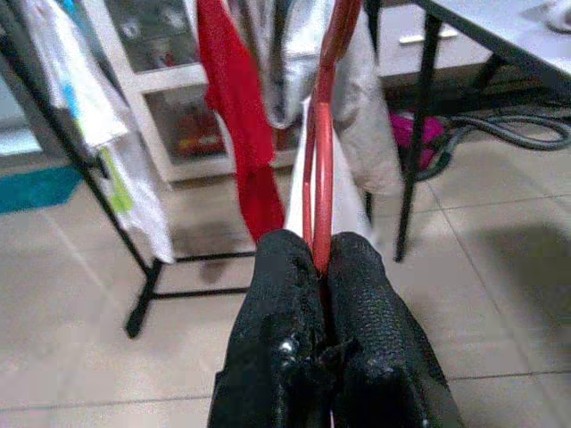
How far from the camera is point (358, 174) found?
72.5 cm

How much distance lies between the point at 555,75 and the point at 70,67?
639 millimetres

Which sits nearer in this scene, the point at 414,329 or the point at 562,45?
the point at 414,329

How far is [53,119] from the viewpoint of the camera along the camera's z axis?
737mm

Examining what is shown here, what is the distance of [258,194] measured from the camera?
727mm

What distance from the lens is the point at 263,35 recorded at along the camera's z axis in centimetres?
56.4

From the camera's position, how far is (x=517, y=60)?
33.0cm

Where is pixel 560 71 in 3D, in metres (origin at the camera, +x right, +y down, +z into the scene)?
(0.217, -0.108, 0.283)

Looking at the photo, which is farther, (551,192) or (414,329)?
(551,192)

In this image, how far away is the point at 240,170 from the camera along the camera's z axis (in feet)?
2.204

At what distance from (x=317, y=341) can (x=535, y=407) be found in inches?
35.36

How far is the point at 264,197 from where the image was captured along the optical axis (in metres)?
0.728

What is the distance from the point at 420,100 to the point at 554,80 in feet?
1.439

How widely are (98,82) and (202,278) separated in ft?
2.076

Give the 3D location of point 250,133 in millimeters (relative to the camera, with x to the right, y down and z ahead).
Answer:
(-60, -125, 600)

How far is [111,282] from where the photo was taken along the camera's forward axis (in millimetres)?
1099

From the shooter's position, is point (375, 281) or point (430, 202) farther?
point (430, 202)
